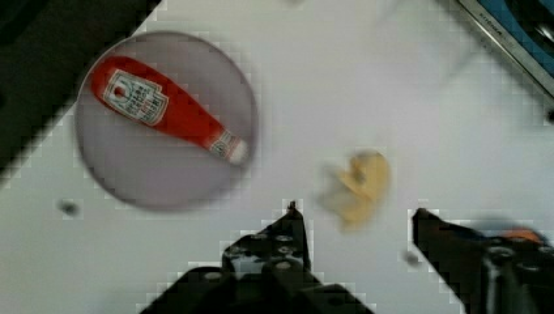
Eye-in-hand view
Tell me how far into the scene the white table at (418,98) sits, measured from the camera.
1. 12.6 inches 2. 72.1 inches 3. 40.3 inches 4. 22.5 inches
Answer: 4
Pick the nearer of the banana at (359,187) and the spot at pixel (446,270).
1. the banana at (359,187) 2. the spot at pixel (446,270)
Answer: 2
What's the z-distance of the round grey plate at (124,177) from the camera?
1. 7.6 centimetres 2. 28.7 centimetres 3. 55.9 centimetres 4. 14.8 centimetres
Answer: 3
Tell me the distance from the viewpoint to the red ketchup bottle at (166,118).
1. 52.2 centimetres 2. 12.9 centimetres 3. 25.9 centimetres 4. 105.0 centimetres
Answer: 1
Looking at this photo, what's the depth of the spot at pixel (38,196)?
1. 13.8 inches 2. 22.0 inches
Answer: 2
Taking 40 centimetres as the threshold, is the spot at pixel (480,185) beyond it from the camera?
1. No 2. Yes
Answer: 2
